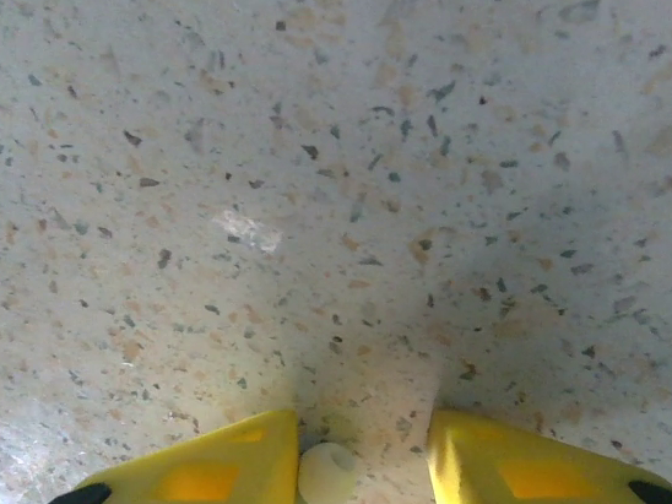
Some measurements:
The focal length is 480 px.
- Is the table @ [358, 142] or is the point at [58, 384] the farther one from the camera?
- The point at [58, 384]
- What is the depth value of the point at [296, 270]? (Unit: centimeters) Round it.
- About 8 centimeters
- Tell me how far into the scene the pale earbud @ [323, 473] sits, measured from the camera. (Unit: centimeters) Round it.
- About 9 centimeters
